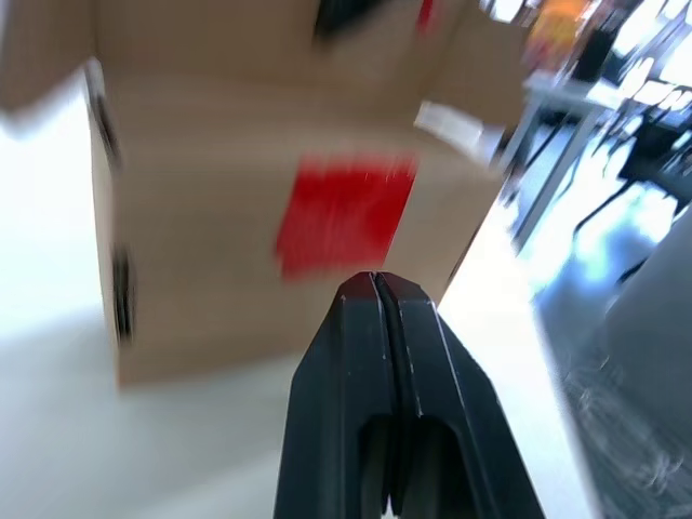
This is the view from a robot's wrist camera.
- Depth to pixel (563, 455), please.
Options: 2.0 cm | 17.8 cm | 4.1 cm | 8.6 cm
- 17.8 cm
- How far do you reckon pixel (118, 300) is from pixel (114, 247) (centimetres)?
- 1.9 cm.
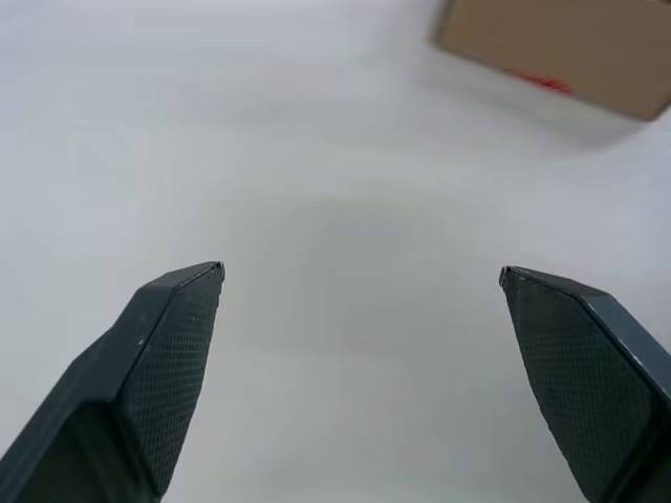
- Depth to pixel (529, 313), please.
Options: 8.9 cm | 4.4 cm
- 8.9 cm
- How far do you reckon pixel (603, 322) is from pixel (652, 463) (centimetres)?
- 2.1 cm.
